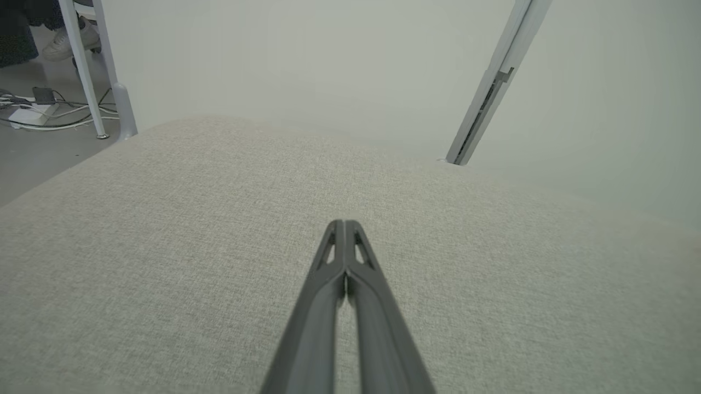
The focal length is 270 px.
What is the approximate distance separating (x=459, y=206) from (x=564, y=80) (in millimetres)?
568

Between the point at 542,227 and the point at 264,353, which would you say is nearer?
the point at 264,353

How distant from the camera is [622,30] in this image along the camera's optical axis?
54.8 cm

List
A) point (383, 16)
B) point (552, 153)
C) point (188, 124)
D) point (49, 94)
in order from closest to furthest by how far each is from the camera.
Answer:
point (188, 124) < point (383, 16) < point (552, 153) < point (49, 94)

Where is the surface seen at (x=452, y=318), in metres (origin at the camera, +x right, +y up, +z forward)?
(0.071, -0.088, 0.184)

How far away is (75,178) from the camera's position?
24.4 cm

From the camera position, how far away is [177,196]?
23.7cm

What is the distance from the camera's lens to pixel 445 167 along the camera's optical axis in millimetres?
398

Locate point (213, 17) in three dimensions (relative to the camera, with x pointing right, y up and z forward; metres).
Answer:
(-0.315, 0.408, 0.627)

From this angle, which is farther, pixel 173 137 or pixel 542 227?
pixel 173 137

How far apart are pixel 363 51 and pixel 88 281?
642 millimetres

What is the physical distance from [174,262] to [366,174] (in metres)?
0.213

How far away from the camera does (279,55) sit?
0.661 metres

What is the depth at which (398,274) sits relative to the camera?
20.5 centimetres

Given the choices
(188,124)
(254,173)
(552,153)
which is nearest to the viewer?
(254,173)

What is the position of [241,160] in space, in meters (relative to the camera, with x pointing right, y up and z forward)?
(-0.120, 0.034, 0.307)

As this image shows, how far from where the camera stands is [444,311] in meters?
0.187

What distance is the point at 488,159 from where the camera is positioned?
0.753m

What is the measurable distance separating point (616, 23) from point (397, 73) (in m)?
0.478

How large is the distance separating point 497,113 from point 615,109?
0.924 ft

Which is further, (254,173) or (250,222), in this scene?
(254,173)

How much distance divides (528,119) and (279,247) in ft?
2.398

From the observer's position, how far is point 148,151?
300 millimetres
